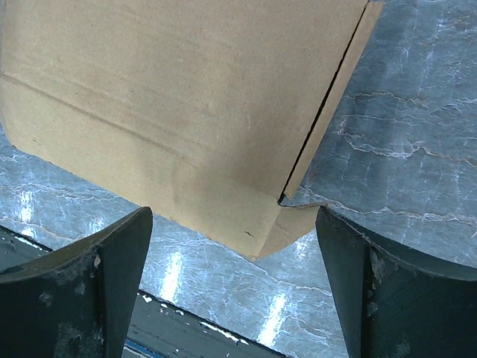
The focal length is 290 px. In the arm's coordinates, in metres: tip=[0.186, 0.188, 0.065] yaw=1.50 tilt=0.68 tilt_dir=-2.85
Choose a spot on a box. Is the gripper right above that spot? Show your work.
Box: pixel (172, 98)
Spot straight below the gripper: (235, 211)
Error right in the image ≈ -0.030 m
Error up in the image ≈ 0.058 m
Image right, in the arm's axes = (cos(yaw), sin(yaw)) = (cos(1.50), sin(1.50)) = (0.071, 0.997)
Image up, in the arm's axes = (-sin(yaw), cos(yaw)) = (-0.997, 0.071)
Move = error right × image right + error up × image up = -0.030 × (0.071, 0.997) + 0.058 × (-0.997, 0.071) = (-0.060, -0.026) m
Goal = tip + move = (0.186, 0.188) + (-0.060, -0.026) = (0.126, 0.162) m
Length of the move = √((-0.060)² + (-0.026)²) = 0.065 m
Lined up (within 0.02 m)? 0.065 ≥ 0.02, so no
